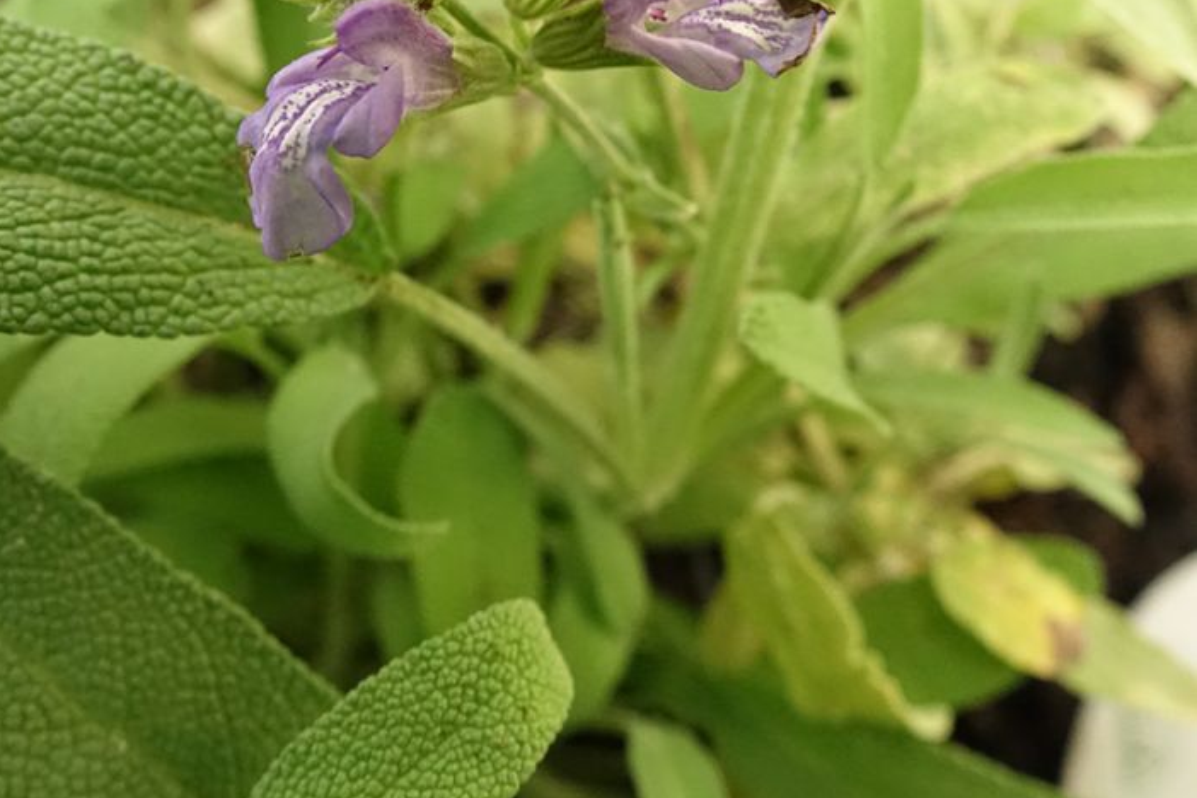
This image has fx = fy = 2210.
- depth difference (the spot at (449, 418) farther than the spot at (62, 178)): 4.3 cm.
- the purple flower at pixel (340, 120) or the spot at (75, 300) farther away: The spot at (75, 300).
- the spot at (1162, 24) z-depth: 20.3 cm.
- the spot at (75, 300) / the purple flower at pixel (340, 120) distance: 3.8 cm.
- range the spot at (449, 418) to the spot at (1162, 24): 8.0 cm.
